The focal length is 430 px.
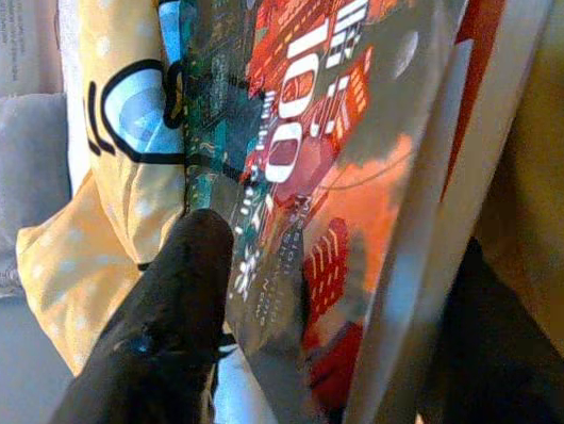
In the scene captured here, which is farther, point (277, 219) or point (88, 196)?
point (88, 196)

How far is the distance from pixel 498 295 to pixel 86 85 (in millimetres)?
241

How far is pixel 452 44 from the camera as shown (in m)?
0.064

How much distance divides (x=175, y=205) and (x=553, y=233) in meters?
0.185

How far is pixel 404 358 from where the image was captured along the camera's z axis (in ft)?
0.222

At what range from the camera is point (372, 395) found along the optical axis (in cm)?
6.9

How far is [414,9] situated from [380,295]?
48 mm

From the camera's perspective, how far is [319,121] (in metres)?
0.108

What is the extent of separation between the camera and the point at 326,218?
0.095 m

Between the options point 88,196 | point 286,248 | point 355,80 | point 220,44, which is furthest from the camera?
point 88,196

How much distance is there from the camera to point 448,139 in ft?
0.215

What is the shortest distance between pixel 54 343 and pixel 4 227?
0.848 m

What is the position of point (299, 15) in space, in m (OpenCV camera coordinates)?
(0.005, -0.058, 0.125)

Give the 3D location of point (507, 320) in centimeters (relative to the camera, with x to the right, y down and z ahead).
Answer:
(3.3, 1.6, 6.4)

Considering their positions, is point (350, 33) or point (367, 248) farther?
point (350, 33)

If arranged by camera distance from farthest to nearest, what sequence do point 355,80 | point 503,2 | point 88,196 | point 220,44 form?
point 88,196
point 220,44
point 355,80
point 503,2

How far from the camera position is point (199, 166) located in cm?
21.3

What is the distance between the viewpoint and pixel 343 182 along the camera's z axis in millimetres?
88

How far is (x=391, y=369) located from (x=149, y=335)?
0.122 ft

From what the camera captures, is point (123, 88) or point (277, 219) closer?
point (277, 219)

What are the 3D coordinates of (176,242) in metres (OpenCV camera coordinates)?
(-0.021, 0.006, 0.084)

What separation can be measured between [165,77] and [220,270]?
0.585ft

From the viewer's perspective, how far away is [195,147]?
0.707ft
